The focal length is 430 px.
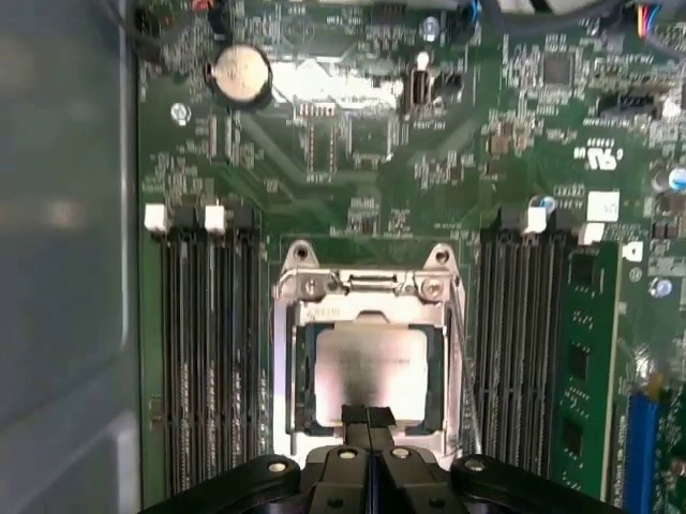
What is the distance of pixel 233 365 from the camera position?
0.169 m

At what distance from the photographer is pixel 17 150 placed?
4.07 inches

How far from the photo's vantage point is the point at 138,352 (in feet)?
0.552

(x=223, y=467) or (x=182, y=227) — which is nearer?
(x=182, y=227)

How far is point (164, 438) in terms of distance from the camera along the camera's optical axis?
0.170 meters

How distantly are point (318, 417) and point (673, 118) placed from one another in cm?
18.9

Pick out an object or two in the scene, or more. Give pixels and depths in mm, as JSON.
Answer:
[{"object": "green module", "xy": [584, 365], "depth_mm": 155}, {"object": "metal-framed socket", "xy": [281, 365], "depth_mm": 169}, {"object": "cpu", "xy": [370, 365], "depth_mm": 165}]

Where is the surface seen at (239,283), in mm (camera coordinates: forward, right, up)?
(166, -40, -8)

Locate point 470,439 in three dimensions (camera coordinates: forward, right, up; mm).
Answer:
(176, 53, -74)

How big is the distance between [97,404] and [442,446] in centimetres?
13.1

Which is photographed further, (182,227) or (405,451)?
(182,227)

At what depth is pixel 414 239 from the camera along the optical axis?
17.1cm

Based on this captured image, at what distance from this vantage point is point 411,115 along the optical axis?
167 mm

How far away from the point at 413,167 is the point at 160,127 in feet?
0.327

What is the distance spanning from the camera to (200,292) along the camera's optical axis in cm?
16.6

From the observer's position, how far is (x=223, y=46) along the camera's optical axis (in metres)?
0.162

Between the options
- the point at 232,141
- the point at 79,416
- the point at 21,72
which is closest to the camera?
the point at 21,72

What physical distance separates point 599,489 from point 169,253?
179 millimetres
